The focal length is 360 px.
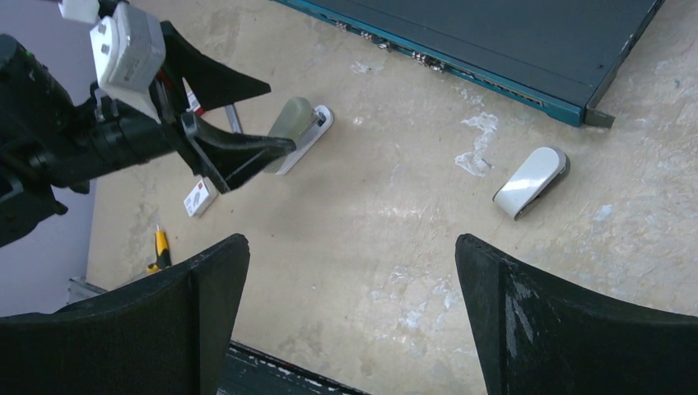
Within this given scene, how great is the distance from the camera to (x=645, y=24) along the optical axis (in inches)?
10.05

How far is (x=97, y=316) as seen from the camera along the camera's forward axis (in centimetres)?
6.4

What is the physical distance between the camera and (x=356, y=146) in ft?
1.324

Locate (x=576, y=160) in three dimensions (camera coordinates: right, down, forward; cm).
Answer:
(18.1, -3.5, 29.1)

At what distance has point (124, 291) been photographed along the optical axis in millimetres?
86

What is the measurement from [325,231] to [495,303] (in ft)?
1.045

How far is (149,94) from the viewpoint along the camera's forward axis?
0.264 m

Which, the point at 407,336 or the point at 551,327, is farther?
the point at 407,336

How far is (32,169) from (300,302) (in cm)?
28.2

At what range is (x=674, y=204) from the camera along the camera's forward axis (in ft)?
0.844

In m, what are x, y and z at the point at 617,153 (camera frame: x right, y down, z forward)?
(0.205, -0.039, 0.277)

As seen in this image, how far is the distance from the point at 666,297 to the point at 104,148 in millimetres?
448

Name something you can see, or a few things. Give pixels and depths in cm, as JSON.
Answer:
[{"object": "small white gadget", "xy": [530, 181], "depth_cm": 27.1}]

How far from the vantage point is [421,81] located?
369mm

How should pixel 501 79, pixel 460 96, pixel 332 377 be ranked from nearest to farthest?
1. pixel 501 79
2. pixel 460 96
3. pixel 332 377

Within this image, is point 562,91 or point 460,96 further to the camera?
point 460,96

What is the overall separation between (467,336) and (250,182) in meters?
0.331

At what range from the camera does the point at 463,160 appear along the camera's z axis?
33.9cm
